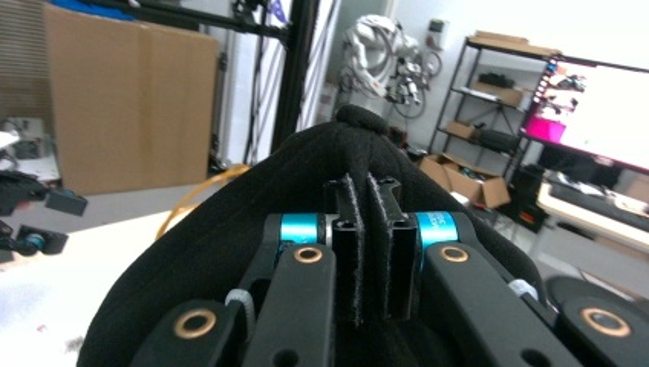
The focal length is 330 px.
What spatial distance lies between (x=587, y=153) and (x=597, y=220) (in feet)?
1.371

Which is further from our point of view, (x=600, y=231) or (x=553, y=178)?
(x=553, y=178)

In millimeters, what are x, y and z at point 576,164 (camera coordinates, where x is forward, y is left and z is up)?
(1524, -1163, 87)

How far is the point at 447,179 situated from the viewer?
2.658 m

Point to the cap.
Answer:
[230, 236]

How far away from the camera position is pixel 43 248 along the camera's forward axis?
33.0 centimetres

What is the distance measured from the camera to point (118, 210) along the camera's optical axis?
174.4cm

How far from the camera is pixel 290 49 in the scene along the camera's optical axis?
137.9 cm

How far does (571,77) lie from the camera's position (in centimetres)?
143.6

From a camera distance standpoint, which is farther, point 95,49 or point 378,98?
point 378,98

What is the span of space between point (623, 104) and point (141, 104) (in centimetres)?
220.8

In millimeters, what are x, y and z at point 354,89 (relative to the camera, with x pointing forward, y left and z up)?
(3274, -296, 922)

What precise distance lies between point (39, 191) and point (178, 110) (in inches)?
62.92

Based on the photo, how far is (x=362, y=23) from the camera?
2884 millimetres

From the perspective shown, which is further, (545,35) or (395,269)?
(545,35)

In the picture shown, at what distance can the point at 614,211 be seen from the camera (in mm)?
1253

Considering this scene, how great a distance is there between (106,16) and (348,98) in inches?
88.78

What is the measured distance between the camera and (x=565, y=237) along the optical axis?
5.094 ft
